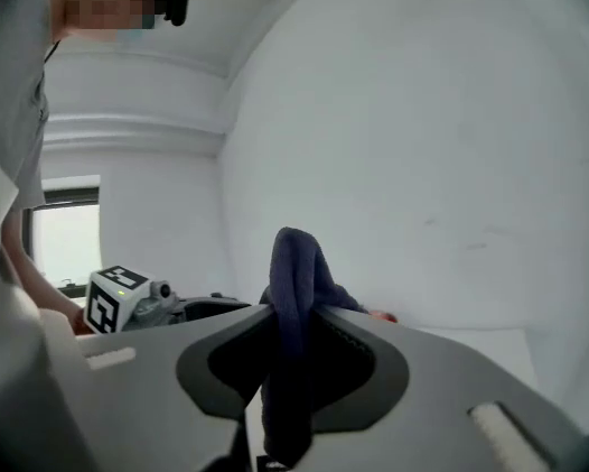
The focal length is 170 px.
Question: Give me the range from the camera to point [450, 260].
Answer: The estimated depth of point [450, 260] from the camera is 36.1 cm.

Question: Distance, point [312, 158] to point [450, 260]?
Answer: distance from point [312, 158] to point [450, 260] is roughly 60.9 cm

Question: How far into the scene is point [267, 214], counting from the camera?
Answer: Relative to the camera, point [267, 214] sits at a depth of 97.1 cm.

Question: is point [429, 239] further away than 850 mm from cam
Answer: no

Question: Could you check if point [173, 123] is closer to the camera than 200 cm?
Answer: yes

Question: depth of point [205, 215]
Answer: In camera coordinates, point [205, 215] has a depth of 151.3 cm.

